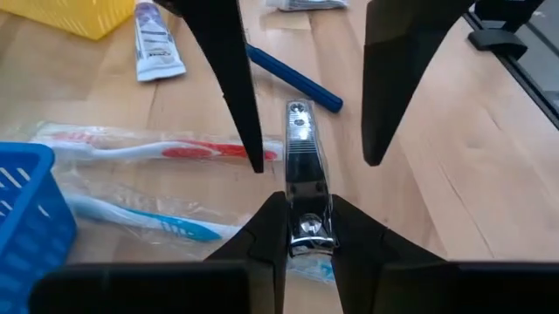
Prompt: To get the tool pointing straight at the blue basket at x=37, y=222, which way do I go and by how much in centimeters? Reply in plain English.
Response: Move 10.5 cm left and 0.5 cm down.

Prompt: How far laterally do the gripper fingers have to travel to be aligned with the toothbrush at x=80, y=151 in centimeters? Reply in plain English.
Response: 13.9 cm left to line up with the toothbrush at x=80, y=151.

Prompt: How far am I from the white mini tube at x=160, y=64, measured at the fingertips in centimeters? Reply in plain English.
Response: approx 18.2 cm

